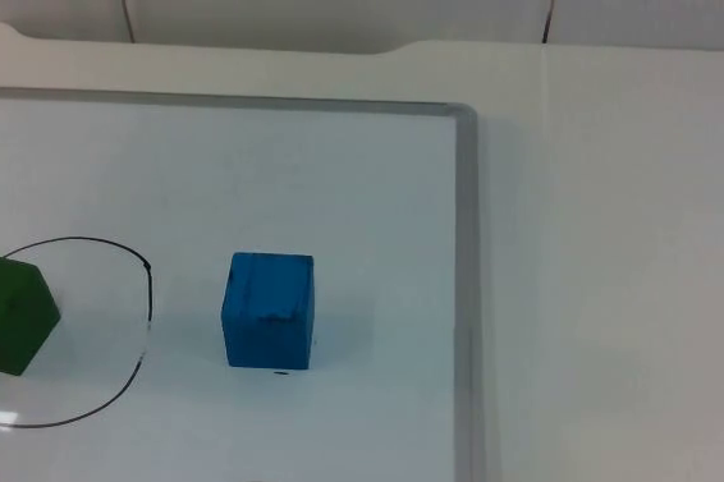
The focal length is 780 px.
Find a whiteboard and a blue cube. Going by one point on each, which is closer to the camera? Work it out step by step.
Whiteboard: pixel (163, 188), depth ~ 59.3 cm
Blue cube: pixel (267, 312), depth ~ 44.1 cm
Compare the depths: 44.1 < 59.3
Closer: blue cube
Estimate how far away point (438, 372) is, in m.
0.473
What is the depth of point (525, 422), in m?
0.453
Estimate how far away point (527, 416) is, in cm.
45.5
